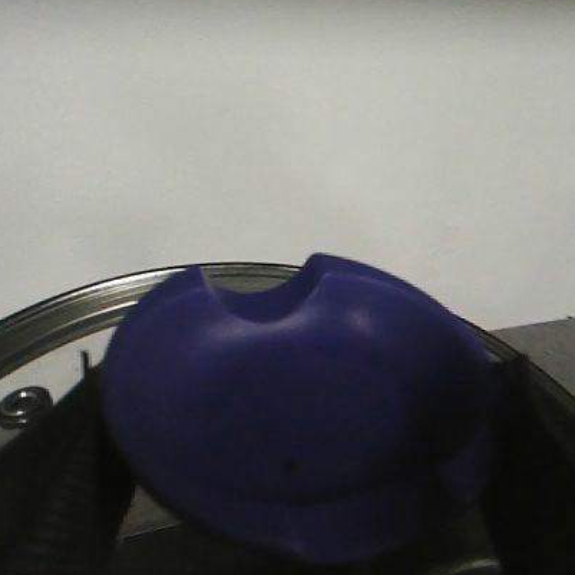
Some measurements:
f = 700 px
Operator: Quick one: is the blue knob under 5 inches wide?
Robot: Yep
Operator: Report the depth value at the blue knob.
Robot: Around 4.3 inches
